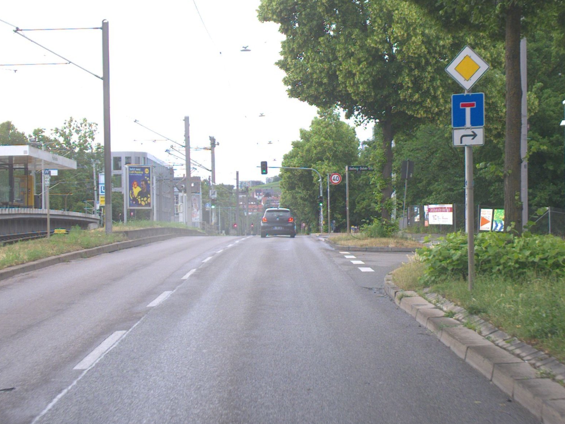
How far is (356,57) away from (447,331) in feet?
83.4

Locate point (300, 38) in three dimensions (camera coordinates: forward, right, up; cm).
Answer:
(3963, 58, 548)

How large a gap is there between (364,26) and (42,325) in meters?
25.1

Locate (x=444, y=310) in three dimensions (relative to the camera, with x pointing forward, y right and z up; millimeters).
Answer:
(15024, 1957, -1181)

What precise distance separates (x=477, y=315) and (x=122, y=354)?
3882mm

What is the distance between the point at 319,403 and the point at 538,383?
1.61 m

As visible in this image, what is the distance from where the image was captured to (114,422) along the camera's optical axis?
809 cm

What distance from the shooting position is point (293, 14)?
38.8 metres

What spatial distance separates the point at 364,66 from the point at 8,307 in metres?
21.9

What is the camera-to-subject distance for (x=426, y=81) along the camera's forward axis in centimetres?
3692

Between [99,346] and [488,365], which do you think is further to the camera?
[99,346]

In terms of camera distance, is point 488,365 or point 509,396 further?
point 488,365

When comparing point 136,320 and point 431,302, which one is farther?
point 431,302

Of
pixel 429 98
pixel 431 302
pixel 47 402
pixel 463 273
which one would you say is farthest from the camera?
pixel 429 98

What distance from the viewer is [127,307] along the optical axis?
16.7 meters

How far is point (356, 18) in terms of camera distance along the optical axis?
3792cm

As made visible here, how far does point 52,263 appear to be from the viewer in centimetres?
2611

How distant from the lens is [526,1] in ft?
57.5

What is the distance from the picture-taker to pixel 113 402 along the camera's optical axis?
879cm

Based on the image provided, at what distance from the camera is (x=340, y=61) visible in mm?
38146

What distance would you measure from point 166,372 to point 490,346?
120 inches

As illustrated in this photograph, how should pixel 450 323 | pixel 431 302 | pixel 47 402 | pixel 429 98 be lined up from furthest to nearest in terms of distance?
1. pixel 429 98
2. pixel 431 302
3. pixel 450 323
4. pixel 47 402

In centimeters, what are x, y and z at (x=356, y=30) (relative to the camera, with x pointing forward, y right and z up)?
(3791, 225, 550)
